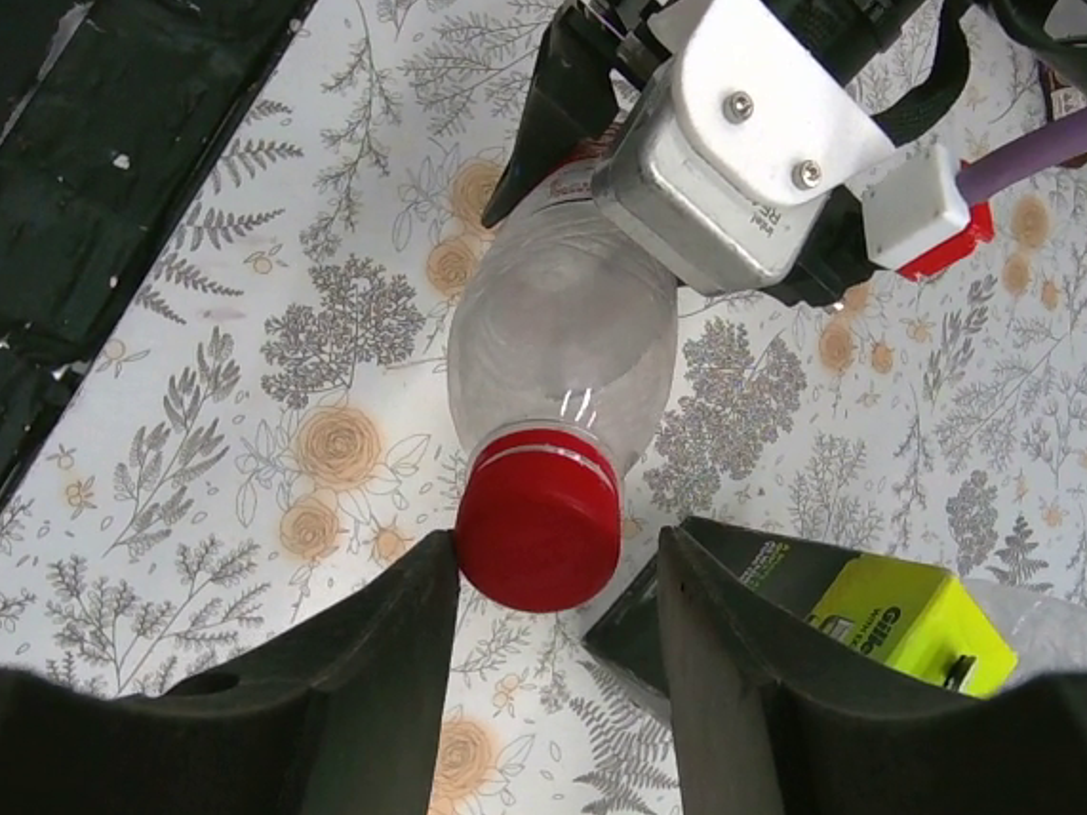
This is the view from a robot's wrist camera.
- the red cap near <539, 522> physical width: 3.0 cm
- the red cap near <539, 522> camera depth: 13.2 cm
